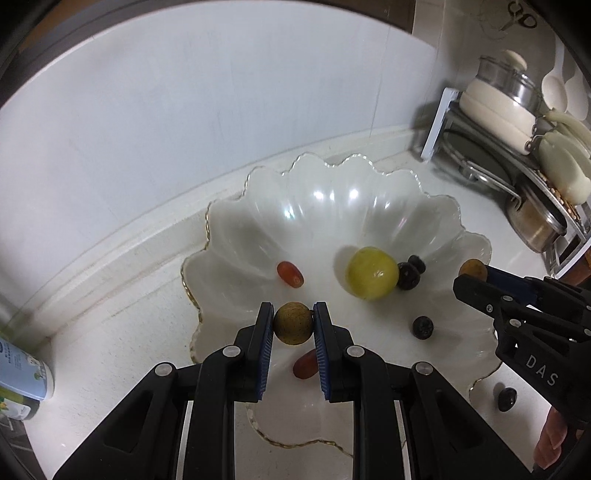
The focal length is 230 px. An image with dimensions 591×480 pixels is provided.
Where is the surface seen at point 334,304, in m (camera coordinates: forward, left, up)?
(0.206, -0.039, -0.050)

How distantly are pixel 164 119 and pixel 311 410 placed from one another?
0.827 ft

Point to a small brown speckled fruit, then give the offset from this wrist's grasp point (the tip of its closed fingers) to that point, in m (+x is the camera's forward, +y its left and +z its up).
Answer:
[294,323], offset (-0.023, -0.001, -0.001)

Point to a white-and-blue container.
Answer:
(22,377)

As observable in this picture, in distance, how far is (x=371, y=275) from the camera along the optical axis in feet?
0.582

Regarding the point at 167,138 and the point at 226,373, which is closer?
the point at 226,373

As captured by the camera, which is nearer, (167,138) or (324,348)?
(324,348)

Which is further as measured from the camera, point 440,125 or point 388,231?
point 440,125

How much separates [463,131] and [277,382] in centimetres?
62.9

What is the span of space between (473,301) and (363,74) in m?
0.290

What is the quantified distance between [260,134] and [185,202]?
0.109 m

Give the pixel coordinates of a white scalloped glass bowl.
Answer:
[332, 207]

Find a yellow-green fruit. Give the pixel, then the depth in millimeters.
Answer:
[372,272], 177 millimeters

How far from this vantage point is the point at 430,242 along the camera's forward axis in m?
0.224

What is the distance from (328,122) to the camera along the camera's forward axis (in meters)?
0.261

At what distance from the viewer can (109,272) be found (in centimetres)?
19.0

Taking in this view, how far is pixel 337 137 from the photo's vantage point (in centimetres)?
29.0

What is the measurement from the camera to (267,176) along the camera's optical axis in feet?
0.724

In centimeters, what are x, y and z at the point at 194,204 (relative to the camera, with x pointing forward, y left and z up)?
(22.3, 10.6, 4.9)

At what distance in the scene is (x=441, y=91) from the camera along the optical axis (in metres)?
0.341

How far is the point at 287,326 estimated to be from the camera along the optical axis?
0.353ft
